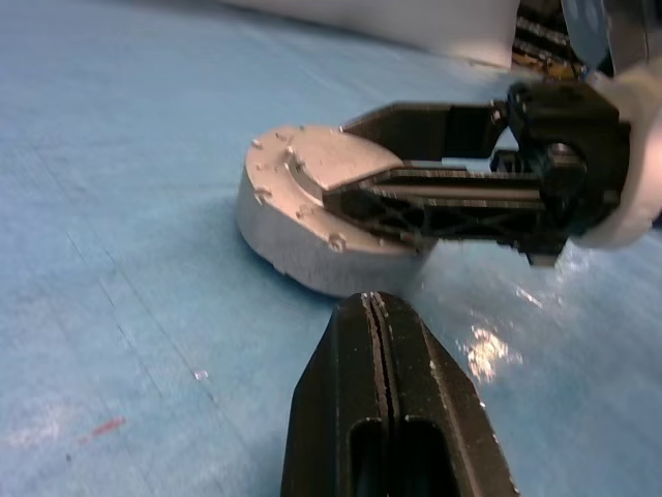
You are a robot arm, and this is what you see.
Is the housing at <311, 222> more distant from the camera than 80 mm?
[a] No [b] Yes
b
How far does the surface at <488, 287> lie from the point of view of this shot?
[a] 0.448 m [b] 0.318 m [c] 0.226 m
c
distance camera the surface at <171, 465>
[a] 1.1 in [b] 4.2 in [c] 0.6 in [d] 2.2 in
b
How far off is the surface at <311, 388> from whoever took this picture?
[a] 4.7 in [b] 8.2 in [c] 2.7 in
c
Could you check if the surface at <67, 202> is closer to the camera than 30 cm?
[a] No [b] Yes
b
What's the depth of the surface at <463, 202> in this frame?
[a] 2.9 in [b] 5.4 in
b
